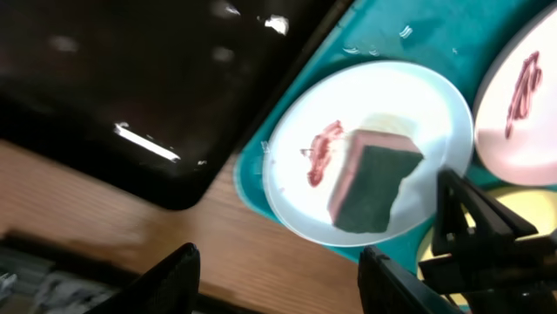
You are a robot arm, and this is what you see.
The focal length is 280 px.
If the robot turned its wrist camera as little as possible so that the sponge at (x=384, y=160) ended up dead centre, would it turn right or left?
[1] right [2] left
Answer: 1
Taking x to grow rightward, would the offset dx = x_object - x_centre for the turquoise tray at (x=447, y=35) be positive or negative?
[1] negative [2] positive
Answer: 2
